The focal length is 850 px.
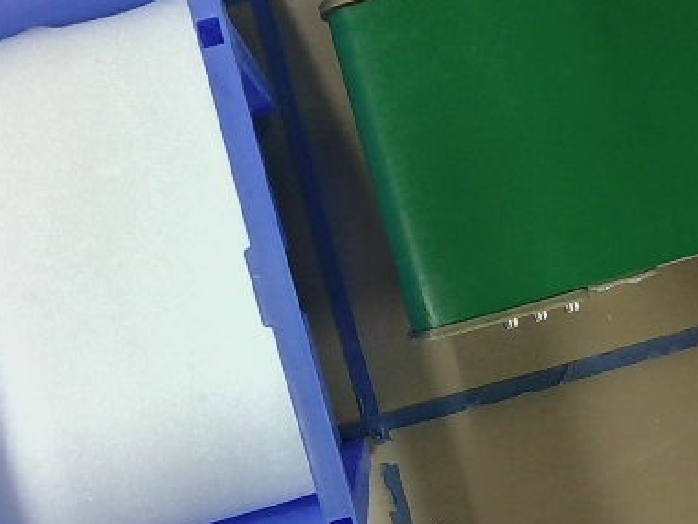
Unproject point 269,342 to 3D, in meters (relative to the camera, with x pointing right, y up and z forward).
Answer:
(-0.039, -0.040, 0.418)

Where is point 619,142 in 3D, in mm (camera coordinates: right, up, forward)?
(121, 53, 373)

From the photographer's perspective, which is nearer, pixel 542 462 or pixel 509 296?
pixel 509 296

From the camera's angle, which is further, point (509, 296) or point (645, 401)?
point (645, 401)

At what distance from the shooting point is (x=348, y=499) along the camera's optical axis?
32.1cm

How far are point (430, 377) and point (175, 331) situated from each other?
133 mm

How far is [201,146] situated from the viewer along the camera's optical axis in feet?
1.382

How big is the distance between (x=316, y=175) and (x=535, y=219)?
127 millimetres

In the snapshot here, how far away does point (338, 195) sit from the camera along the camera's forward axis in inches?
17.68

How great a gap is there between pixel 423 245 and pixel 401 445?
126mm

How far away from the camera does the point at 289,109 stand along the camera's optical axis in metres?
0.450

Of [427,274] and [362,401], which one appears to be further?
[362,401]

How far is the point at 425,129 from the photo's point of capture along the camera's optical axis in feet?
1.240

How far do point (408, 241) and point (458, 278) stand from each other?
0.091ft

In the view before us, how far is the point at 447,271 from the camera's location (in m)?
0.378

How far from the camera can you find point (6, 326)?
424 millimetres

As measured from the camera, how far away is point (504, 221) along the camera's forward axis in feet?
1.234

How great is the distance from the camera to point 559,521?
0.444 meters

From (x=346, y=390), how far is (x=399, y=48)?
17.9 centimetres

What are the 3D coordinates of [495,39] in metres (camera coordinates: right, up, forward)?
(0.065, 0.099, 0.376)

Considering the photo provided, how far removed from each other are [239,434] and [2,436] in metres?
0.115
